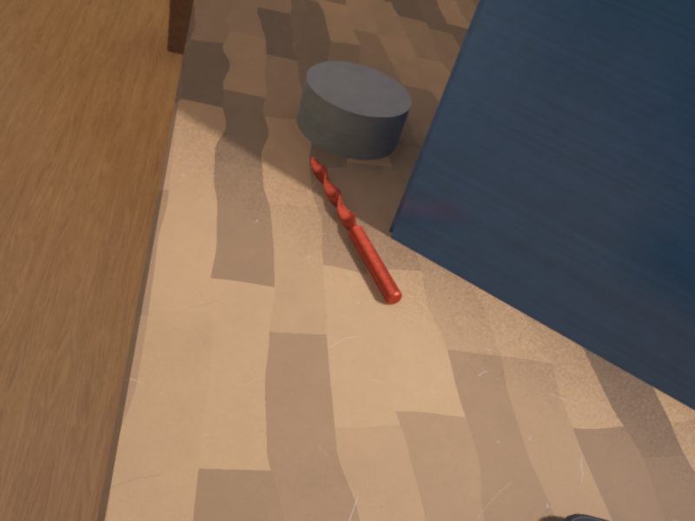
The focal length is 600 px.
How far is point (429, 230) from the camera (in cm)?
24.8
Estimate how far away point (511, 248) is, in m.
0.233
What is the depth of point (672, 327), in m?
0.217
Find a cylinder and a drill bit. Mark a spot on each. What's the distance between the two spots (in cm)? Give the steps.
Cylinder: at (353, 110), depth ≈ 28.2 cm
Drill bit: at (359, 238), depth ≈ 24.4 cm
Gap across the image ≈ 6.2 cm
Depth gap = 28.2 − 24.4 = 3.8 cm
Total distance = √(gap across the image² + depth gap²) = √(6.2² + 3.8²) = 7.3 cm
